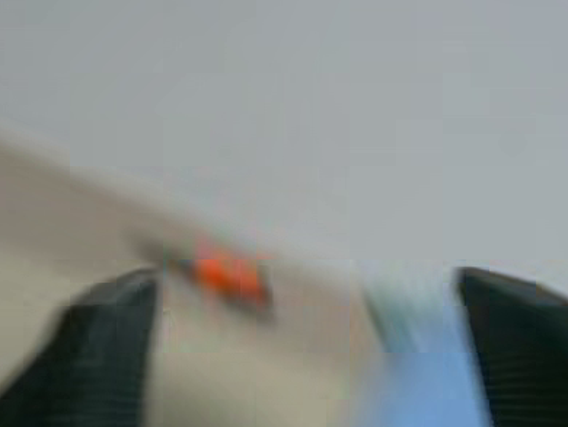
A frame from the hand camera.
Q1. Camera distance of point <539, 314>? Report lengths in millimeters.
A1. approx. 78 millimeters

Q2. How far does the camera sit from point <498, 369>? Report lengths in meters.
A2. approx. 0.089 meters

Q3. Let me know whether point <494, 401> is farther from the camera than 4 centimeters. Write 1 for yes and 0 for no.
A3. 1

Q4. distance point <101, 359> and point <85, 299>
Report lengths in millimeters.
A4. approx. 14 millimeters

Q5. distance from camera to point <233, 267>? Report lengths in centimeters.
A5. approx. 68.1 centimeters

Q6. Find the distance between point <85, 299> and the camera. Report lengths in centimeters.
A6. approx. 8.0 centimeters

